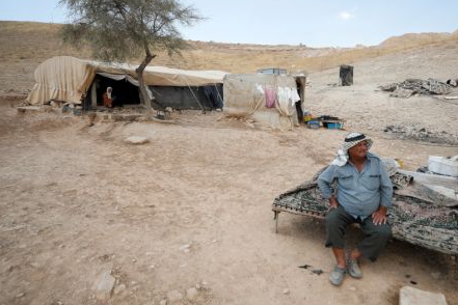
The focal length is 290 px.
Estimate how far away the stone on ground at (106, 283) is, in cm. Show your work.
Edges: (110, 270), (99, 299)
Actual size ≈ 28.6 cm
Apparent size = √((110 − 99)² + (299 − 270)²) = 31 px
Depth = focal length × actual size / apparent size = 290 × 28.6 / 31 = 267.5 cm
